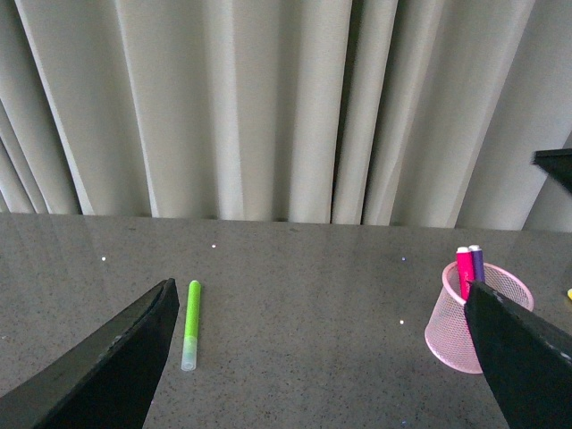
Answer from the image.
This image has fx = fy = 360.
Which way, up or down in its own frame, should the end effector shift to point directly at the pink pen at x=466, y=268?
Down.
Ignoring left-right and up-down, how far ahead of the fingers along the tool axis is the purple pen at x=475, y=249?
0.225 m.
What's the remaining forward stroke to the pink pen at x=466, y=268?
0.221 m.
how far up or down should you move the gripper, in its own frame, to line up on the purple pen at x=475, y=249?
0.141 m down.
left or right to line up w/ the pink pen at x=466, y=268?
Right.
